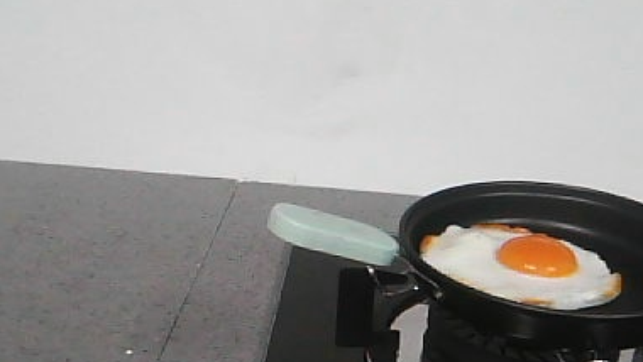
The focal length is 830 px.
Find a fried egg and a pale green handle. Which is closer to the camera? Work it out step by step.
Fried egg: at (510, 263), depth ≈ 44.8 cm
Pale green handle: at (310, 229), depth ≈ 37.1 cm
Compare the depths: 37.1 < 44.8
Answer: pale green handle
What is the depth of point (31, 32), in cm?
67.4
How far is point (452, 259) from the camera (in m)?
0.449
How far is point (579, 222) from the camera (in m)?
0.516
